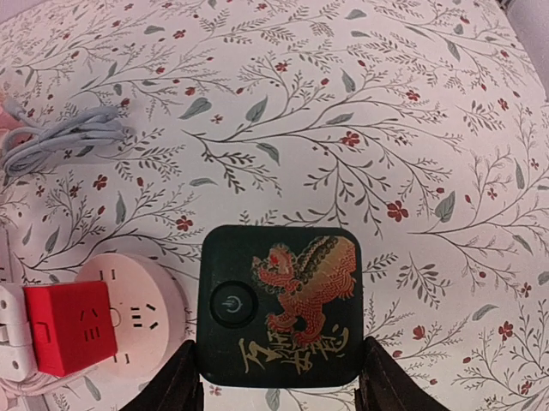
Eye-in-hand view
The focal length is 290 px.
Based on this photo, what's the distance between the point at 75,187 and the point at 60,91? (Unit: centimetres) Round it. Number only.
16

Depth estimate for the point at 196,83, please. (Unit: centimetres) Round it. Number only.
28

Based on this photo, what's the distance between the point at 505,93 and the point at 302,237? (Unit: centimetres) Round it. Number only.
36

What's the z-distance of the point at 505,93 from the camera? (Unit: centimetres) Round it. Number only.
26

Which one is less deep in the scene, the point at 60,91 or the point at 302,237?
point at 302,237

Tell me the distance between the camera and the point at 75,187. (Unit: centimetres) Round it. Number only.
26

